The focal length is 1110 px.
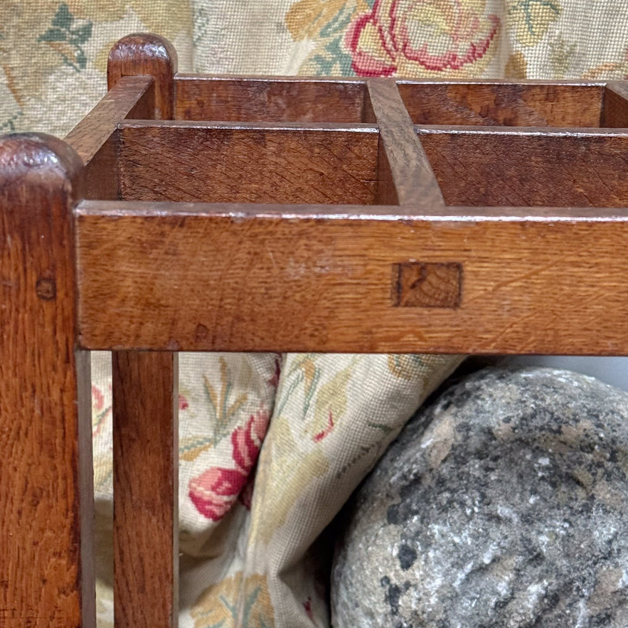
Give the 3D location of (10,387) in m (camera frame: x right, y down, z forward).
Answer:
(-0.12, 0.03, 0.44)

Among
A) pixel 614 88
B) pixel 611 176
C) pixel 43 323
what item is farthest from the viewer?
pixel 614 88

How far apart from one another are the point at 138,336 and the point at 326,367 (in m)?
0.52

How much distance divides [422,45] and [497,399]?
31cm

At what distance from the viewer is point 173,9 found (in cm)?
104

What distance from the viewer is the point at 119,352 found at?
30.6 inches

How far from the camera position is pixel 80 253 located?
0.43 metres

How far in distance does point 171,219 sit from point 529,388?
526mm

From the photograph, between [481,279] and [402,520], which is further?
[402,520]

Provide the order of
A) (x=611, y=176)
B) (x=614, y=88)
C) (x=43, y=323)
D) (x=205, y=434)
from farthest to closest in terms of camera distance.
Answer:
(x=205, y=434) → (x=614, y=88) → (x=611, y=176) → (x=43, y=323)

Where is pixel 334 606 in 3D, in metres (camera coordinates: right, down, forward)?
(0.02, 0.24, 0.91)

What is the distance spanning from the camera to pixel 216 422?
108 centimetres

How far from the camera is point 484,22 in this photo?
929mm

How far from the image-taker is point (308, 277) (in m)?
0.44

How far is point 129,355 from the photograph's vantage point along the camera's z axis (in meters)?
0.78

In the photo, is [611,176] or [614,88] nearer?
[611,176]

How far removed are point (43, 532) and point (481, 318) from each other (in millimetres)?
196

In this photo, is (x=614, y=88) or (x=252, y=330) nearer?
(x=252, y=330)

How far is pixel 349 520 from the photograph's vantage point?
3.03 feet

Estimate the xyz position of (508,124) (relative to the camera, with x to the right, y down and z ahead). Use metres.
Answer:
(0.13, -0.13, 0.74)

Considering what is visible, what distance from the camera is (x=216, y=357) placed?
42.6 inches

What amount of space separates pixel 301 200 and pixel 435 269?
192 millimetres

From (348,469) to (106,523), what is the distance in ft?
0.89
